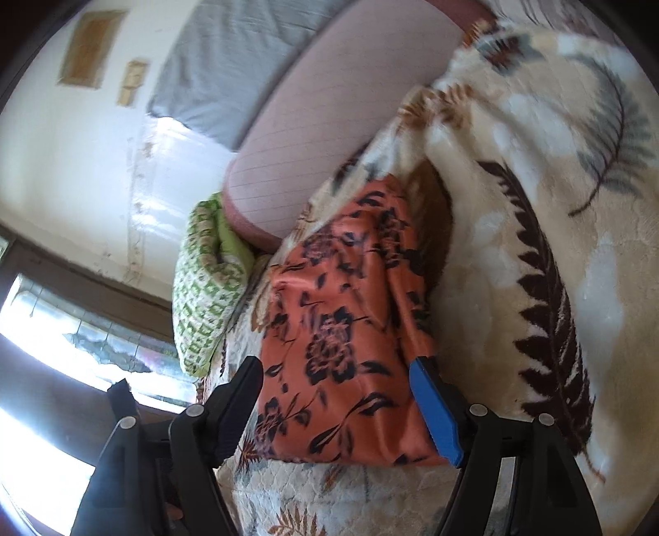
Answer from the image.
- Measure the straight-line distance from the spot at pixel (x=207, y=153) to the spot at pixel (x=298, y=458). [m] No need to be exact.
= 0.87
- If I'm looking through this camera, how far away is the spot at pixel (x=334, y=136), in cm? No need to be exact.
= 40
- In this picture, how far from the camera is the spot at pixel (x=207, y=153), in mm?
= 676
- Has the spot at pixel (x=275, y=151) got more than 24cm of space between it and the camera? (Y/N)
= Y
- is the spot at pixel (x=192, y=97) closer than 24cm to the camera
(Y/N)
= N
